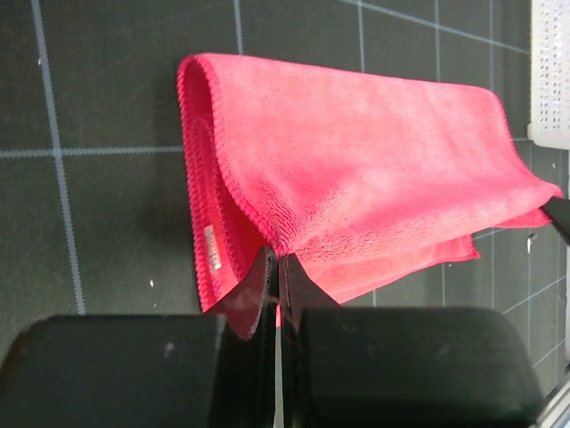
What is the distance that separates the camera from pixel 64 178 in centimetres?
16.8

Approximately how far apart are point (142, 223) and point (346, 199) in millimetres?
112

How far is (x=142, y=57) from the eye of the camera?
185mm

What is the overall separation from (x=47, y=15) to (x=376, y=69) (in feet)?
0.738

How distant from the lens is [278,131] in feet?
0.626

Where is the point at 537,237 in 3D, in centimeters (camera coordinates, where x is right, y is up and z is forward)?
(35.5, -3.0, 48.7)

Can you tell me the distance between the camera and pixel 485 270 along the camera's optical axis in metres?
0.408

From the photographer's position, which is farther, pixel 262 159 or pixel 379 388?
pixel 262 159

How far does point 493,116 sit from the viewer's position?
320 mm

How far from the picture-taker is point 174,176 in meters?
0.198

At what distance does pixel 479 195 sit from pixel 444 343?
26.3 cm

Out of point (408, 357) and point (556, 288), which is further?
point (556, 288)

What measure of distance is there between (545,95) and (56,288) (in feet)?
1.770

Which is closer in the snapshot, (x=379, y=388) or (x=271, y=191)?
(x=379, y=388)

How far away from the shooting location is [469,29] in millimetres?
361

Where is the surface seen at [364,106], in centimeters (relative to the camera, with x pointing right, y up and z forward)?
(5.4, 7.5, 24.0)

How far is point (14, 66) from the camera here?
0.155m
